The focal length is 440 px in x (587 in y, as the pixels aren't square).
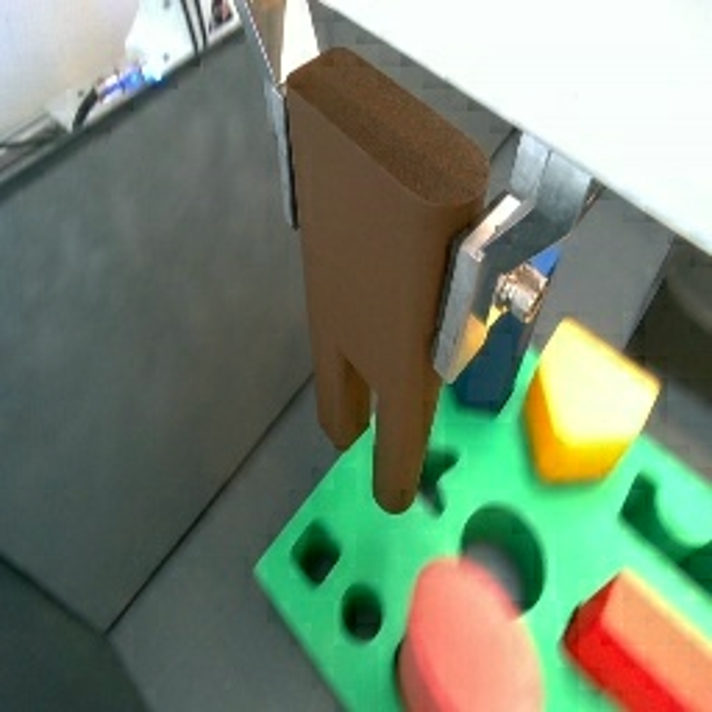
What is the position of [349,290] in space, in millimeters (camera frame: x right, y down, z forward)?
(0, -18, 154)

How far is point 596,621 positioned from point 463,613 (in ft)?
0.308

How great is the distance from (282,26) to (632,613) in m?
0.239

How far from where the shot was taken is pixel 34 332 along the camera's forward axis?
28.1 centimetres

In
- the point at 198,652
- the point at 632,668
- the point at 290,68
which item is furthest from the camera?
the point at 198,652

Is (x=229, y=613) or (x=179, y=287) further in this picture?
(x=179, y=287)

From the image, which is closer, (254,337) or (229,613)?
(229,613)

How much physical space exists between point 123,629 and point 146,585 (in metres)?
0.025

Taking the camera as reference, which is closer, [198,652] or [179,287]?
[198,652]

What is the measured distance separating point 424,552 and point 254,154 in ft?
0.884

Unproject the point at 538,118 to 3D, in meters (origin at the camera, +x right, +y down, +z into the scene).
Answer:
(0.031, -0.030, 0.071)

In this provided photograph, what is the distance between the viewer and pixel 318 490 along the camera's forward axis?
296mm

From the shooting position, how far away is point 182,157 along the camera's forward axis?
33.2 cm

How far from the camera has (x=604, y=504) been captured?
28.0cm

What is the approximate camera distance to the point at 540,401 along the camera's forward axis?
273 millimetres

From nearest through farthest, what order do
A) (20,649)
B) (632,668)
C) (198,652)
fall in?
(632,668), (20,649), (198,652)

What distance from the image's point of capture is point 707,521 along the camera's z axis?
0.895 feet

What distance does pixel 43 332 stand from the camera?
283mm

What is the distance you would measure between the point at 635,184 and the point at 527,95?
0.065 ft

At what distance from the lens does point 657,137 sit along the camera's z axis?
61 millimetres

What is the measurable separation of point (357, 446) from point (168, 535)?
152 mm

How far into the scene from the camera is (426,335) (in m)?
0.138

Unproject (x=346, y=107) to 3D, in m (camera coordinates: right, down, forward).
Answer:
(0.000, -0.054, 0.125)
